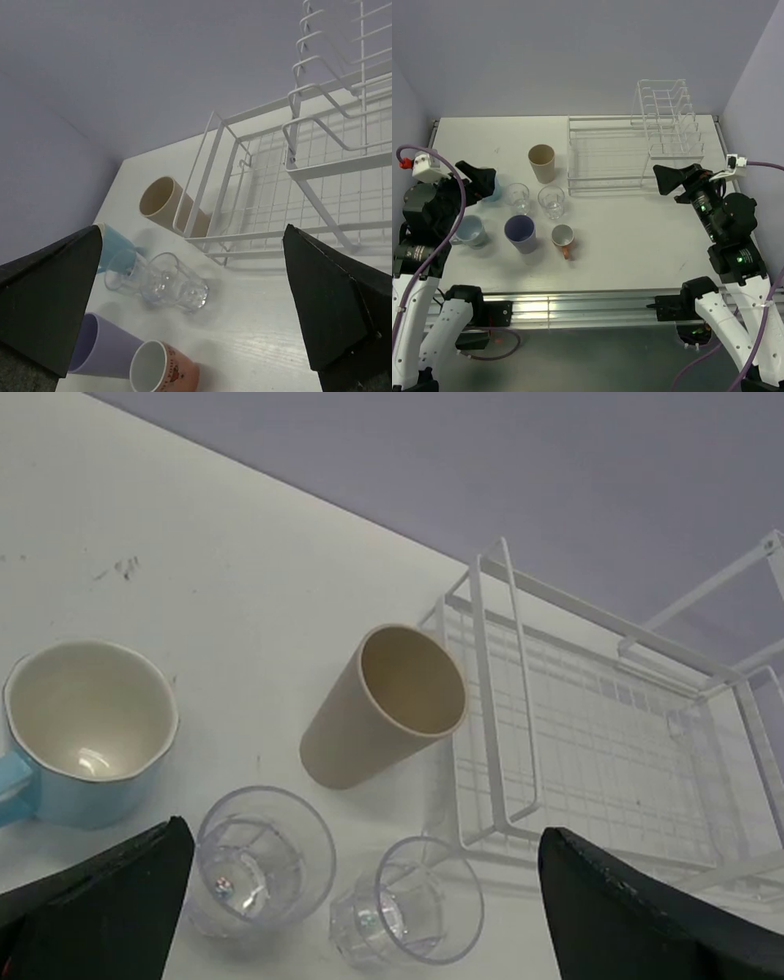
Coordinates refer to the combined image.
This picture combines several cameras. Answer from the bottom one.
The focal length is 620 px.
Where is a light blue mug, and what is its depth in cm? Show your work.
Position in the image: (82, 731)
Opposite edges: (36, 817), (121, 647)
Apparent size = √((121 - 36)² + (817 - 647)²) = 190 px
True size ≈ 10.5 cm
Depth = focal length × true size / apparent size = 620 × 10.5 / 190 = 34.3 cm
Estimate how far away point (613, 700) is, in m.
0.76
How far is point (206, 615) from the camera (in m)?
0.51
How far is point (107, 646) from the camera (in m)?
0.33
